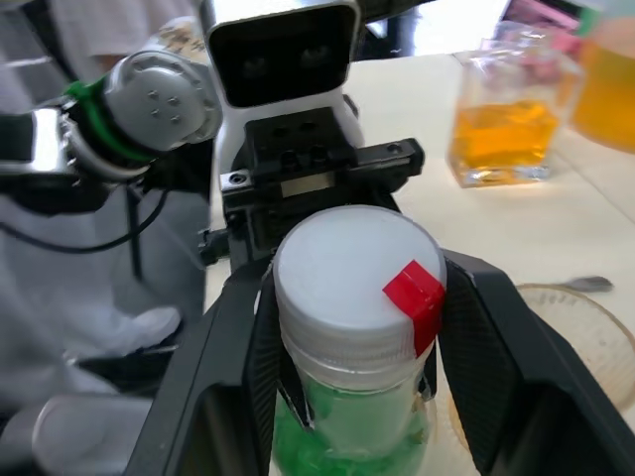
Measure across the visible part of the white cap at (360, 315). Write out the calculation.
Physical size ≈ 4.1 cm
Opposite edges: (360, 205), (360, 389)
Size in the image = 389 - 205 = 184 px
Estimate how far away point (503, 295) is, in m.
0.070
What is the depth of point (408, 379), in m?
0.087
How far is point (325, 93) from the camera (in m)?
0.137
